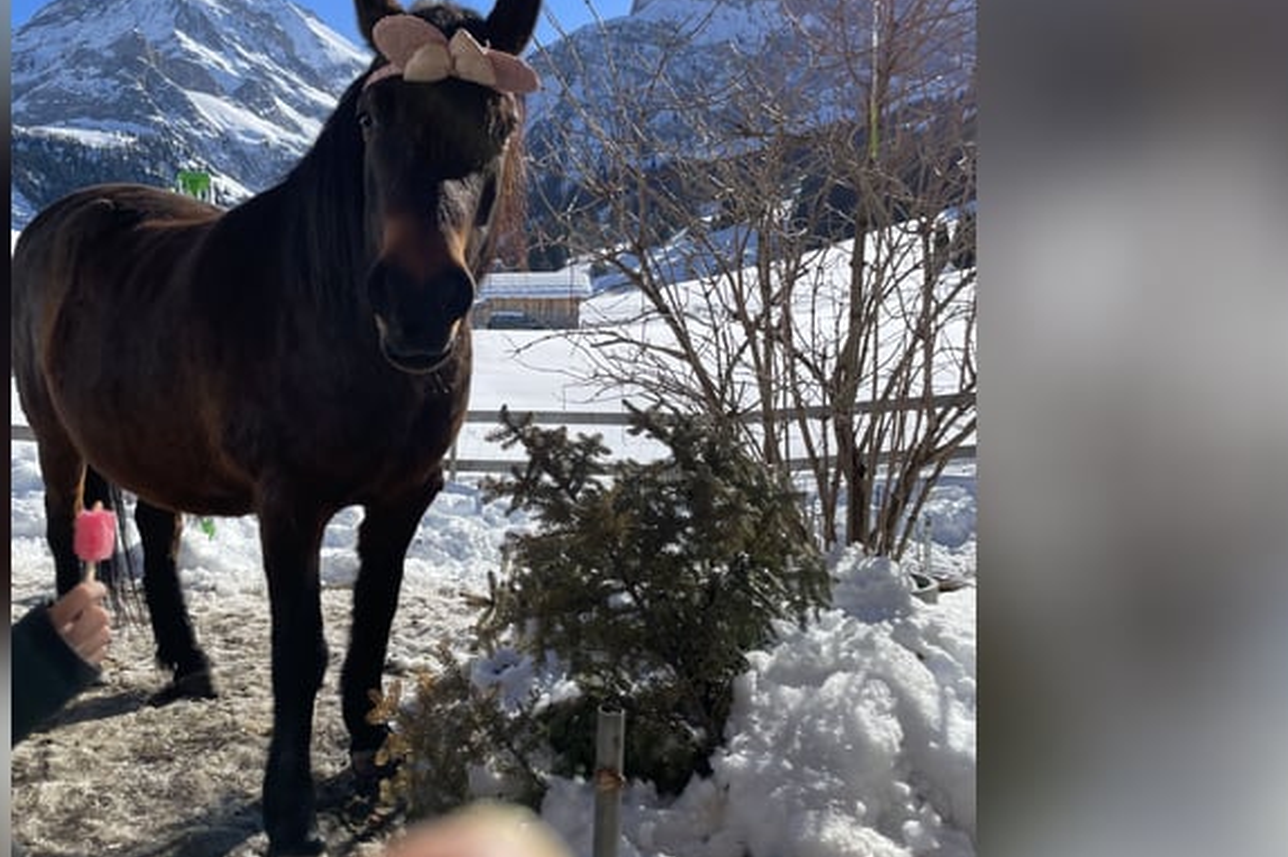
* **closer to camera (the tree located at 797,212 vs the horse located at 288,351):** horse
* **the fuzzy ear headband located at 445,57 major axis length (feet):** 1
